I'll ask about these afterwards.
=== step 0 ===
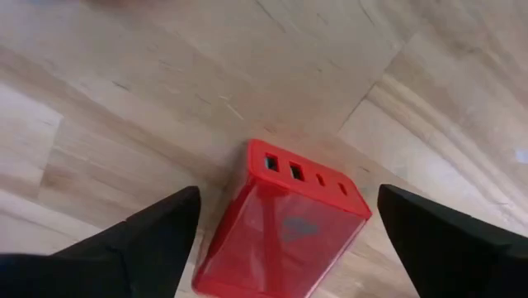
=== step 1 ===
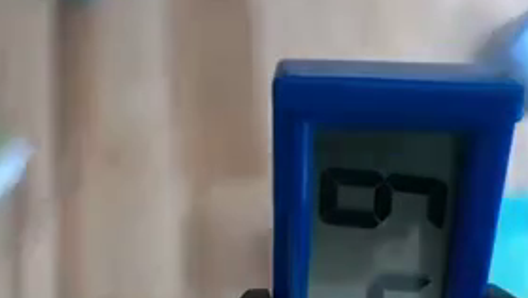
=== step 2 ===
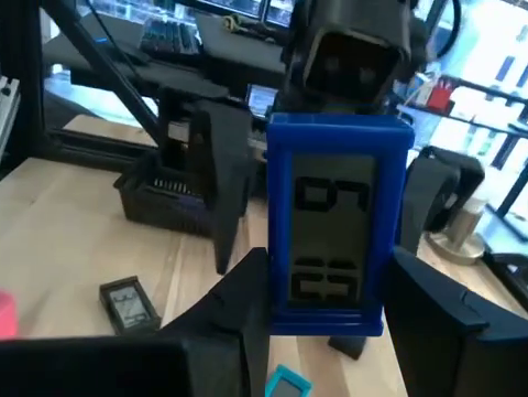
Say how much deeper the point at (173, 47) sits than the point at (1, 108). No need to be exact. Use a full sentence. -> The difference in camera distance, the point at (173, 47) minus the point at (1, 108), is 0.47 m.
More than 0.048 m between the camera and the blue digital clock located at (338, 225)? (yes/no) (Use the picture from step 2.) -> yes
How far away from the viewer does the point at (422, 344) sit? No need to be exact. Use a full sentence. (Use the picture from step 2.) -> Along the camera's viewing axis, the point at (422, 344) is 0.07 m out.
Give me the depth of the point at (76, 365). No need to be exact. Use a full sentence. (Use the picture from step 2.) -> Looking through the camera, the point at (76, 365) is about 0.04 m away.
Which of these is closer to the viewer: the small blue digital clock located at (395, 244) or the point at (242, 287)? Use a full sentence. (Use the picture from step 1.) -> Of the two, the small blue digital clock located at (395, 244) and the point at (242, 287), the one nearest the camera is the small blue digital clock located at (395, 244).
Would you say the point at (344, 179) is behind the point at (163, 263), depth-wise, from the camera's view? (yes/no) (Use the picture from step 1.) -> no
